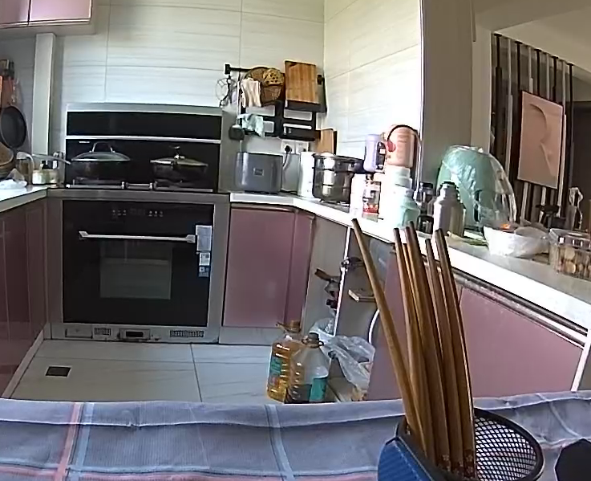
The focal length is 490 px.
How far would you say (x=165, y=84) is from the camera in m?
2.707

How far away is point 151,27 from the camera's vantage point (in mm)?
2634

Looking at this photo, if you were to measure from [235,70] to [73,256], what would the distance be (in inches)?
56.27

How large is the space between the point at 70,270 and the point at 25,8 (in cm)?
147.5

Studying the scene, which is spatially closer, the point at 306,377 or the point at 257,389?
the point at 306,377

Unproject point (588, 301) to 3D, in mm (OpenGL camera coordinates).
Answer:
(511, -82, -735)

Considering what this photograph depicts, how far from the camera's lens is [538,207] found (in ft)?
11.729

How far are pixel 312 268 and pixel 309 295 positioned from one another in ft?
0.397

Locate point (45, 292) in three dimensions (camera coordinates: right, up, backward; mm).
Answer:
(-1216, -240, -2188)

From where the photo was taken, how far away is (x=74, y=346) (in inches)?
85.96

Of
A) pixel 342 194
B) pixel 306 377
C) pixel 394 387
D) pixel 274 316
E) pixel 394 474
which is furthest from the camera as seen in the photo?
pixel 274 316

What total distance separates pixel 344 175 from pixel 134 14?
1.575 m

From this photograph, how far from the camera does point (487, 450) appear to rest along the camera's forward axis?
269 millimetres

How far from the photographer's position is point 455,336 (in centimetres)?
29.0

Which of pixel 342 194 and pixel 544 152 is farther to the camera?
pixel 544 152

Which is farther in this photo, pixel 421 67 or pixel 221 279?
pixel 221 279

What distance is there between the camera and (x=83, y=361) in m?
2.043

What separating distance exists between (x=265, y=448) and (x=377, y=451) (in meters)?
0.096

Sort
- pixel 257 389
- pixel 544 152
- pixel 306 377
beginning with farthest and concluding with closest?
pixel 544 152 > pixel 257 389 > pixel 306 377

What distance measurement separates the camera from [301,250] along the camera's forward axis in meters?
2.430

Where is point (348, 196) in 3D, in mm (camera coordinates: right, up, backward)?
(243, 200, -2232)

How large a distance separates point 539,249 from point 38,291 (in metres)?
2.030

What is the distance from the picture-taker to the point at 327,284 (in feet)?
6.850
